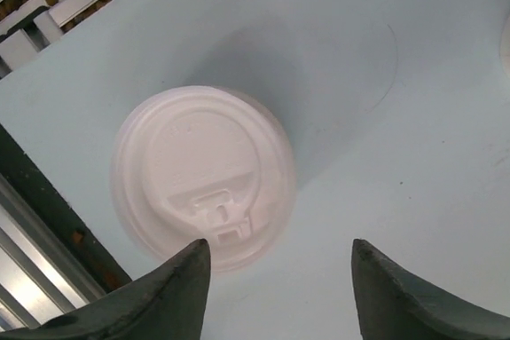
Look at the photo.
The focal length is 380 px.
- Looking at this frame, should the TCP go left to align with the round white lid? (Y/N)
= Y.
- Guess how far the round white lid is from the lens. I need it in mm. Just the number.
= 189
